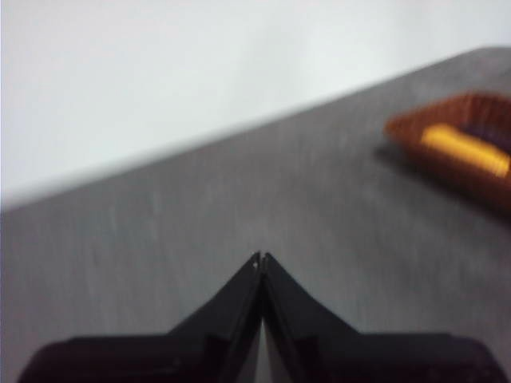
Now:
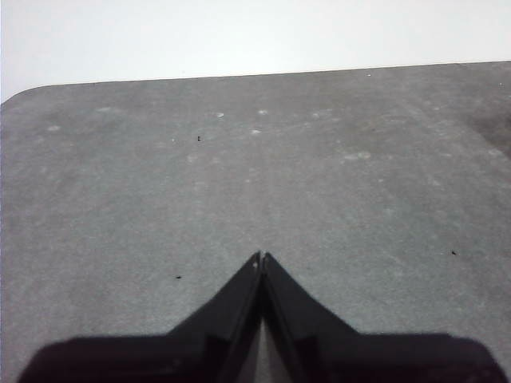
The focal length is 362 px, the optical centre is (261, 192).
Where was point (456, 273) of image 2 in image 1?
hidden
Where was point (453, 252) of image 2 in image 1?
hidden
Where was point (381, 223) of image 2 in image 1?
hidden
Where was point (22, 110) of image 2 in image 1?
out of view
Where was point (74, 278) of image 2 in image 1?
out of view
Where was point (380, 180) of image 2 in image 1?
hidden
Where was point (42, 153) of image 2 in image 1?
out of view
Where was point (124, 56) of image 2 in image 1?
out of view
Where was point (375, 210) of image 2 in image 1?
hidden
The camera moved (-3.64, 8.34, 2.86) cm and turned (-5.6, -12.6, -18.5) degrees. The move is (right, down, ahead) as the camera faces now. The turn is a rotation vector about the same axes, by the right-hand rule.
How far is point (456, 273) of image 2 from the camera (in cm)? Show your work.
In image 1: hidden, so can't triangulate
Depth by eye ≈ 27.4 cm
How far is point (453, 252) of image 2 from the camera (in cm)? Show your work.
In image 1: hidden, so can't triangulate
Depth by eye ≈ 29.3 cm
